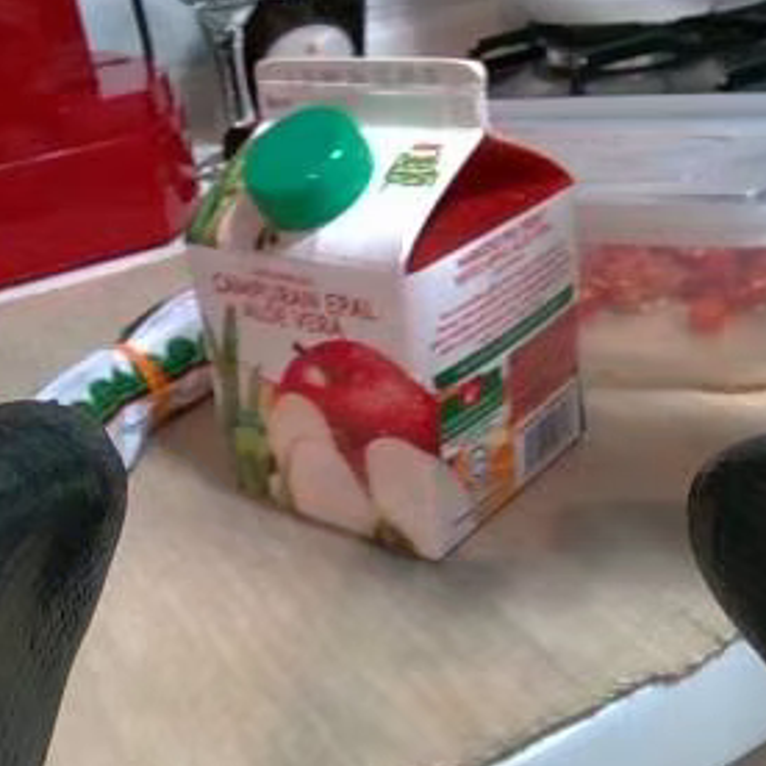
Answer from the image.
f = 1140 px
true width of the small apple juice carton (metres):
0.086
farther from lens, the small apple juice carton or the dark bottle:
dark bottle
